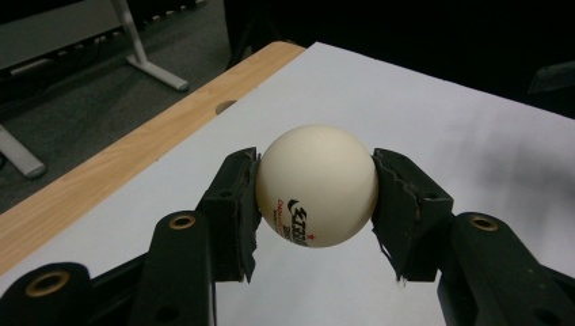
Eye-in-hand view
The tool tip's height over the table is 233 millimeters.
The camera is 323 millimeters above the table.
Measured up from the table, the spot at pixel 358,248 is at 54 millimeters.
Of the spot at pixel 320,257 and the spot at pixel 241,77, the spot at pixel 320,257 is higher.
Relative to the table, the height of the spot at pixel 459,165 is 61 millimeters.
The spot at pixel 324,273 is 53 millimeters above the table.
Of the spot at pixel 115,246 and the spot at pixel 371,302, the spot at pixel 115,246 is lower.
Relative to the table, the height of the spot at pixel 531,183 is 69 millimeters.
